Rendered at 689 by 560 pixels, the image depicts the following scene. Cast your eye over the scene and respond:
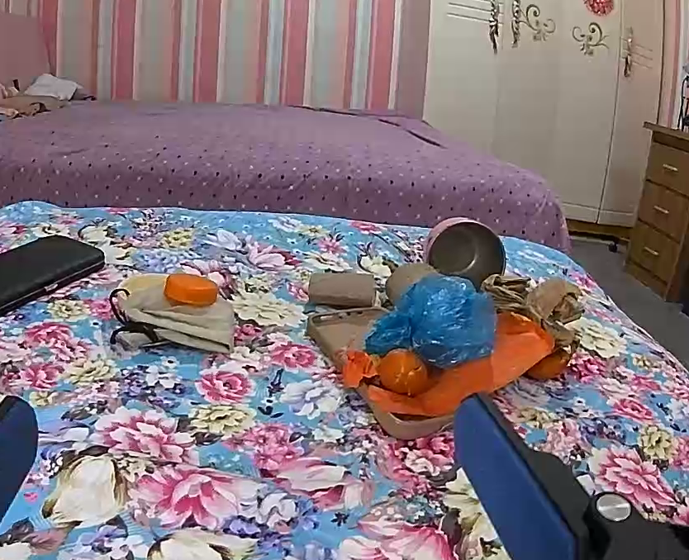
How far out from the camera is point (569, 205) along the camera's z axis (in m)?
2.78

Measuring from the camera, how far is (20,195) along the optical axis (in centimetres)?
104.5

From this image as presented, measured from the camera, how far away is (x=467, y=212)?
121.8 centimetres

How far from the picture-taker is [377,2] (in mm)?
2798

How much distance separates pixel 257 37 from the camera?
2.79 m

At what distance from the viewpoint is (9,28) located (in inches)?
83.00

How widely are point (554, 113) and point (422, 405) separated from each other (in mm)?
2708

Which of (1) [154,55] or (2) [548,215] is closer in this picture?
(2) [548,215]

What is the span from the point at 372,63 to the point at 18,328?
2.98 metres

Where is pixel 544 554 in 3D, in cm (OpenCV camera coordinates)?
(3.6, 4.6, 7.4)

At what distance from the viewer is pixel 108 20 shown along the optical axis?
2.59 meters

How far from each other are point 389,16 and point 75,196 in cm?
245.8

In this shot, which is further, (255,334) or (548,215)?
(548,215)

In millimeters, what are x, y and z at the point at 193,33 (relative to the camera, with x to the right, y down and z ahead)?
(-856, -1486, 2717)

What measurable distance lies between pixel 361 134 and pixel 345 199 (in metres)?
0.64

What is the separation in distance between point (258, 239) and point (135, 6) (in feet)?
9.31

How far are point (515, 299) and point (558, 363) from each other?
6.3cm

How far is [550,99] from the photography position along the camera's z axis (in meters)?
2.54

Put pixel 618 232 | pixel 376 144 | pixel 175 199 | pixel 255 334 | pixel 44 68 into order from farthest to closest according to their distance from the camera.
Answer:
pixel 618 232
pixel 44 68
pixel 376 144
pixel 175 199
pixel 255 334

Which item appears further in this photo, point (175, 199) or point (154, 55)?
point (154, 55)

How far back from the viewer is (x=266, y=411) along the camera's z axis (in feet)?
0.99

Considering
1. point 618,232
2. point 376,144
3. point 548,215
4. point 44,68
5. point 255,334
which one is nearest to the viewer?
point 255,334

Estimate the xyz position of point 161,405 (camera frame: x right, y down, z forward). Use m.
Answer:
(-0.108, 0.077, 0.288)
